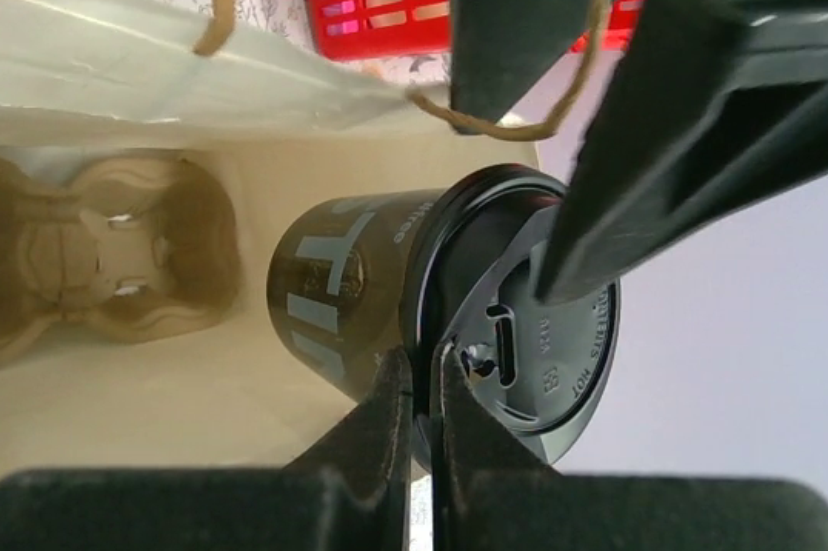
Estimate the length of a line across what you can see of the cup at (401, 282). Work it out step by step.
True span ≈ 11.8 cm
Edges: (274, 253), (616, 333)
Span in the image = √((616 - 274)² + (333 - 253)²) = 351 px
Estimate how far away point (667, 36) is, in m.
0.09
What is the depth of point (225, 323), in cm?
38.1
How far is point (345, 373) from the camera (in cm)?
17.7
